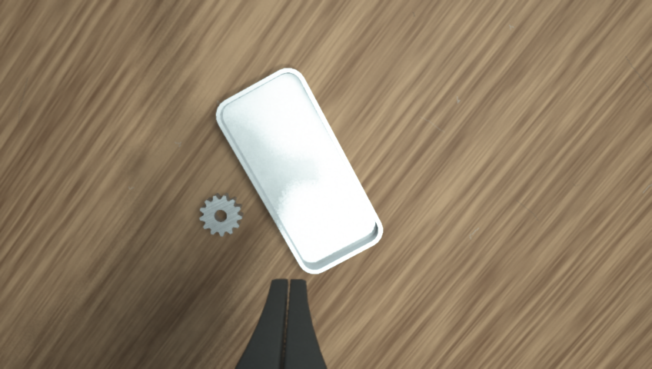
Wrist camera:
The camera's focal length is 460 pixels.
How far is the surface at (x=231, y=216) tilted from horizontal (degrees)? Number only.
0
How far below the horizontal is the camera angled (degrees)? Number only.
79
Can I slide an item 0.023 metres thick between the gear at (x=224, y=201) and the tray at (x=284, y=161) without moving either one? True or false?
false
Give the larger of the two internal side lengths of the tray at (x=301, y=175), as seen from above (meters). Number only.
0.095
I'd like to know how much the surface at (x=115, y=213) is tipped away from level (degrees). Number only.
0
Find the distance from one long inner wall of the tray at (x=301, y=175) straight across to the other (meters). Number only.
0.043
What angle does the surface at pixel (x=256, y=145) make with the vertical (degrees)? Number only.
90
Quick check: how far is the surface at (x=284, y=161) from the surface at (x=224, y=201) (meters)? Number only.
0.036
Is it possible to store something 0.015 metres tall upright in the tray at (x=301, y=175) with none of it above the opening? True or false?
false
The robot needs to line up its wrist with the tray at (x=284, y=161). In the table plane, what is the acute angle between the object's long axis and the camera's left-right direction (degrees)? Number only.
62
